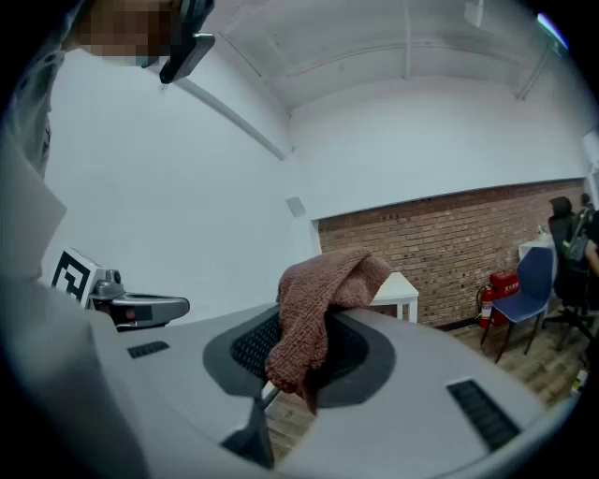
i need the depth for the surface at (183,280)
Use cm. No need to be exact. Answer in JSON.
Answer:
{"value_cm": 53}
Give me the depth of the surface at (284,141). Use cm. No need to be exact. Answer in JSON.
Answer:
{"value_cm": 158}
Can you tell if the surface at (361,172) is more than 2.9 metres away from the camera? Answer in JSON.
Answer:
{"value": false}
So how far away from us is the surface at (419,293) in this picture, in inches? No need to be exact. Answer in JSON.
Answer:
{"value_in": 45}
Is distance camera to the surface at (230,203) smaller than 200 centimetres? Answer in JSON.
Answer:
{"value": true}
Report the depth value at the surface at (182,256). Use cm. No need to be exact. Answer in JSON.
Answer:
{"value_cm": 55}
